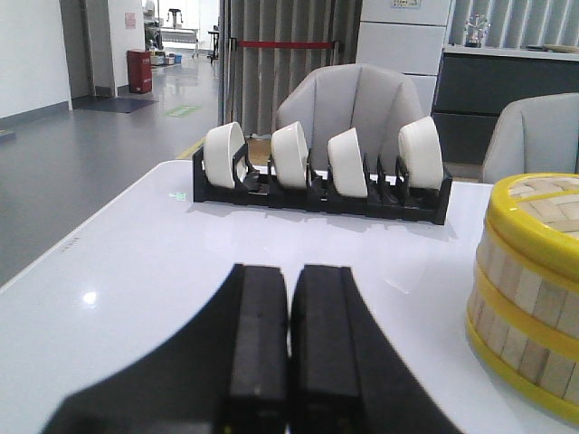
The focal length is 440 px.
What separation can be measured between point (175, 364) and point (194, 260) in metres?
0.49

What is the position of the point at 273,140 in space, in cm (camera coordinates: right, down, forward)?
(-2.7, -9.1, 71.7)

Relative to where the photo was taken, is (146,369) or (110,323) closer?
(146,369)

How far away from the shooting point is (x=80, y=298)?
466 mm

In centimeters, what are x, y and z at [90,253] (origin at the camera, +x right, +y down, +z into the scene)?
(-24.9, 7.0, 55.5)

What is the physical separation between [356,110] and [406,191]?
894mm

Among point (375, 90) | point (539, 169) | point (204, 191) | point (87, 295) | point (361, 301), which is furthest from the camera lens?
point (375, 90)

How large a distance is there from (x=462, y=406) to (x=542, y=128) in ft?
2.87

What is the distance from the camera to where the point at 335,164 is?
686 millimetres

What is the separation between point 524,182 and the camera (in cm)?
42.8

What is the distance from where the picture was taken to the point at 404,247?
0.62 meters

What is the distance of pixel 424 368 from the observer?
399 mm

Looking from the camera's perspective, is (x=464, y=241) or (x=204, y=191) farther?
(x=204, y=191)

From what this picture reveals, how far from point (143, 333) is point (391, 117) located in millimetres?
1225

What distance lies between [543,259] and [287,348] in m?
0.31

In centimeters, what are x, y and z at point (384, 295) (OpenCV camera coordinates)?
(10.7, 11.2, 50.6)

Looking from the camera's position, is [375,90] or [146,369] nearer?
[146,369]

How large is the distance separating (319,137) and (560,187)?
3.970 ft

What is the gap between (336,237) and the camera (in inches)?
25.06

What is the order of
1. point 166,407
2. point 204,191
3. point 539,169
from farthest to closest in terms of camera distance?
point 539,169 > point 204,191 > point 166,407

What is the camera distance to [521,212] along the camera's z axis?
366mm

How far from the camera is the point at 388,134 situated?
1.48 m

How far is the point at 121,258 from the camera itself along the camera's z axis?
548 mm
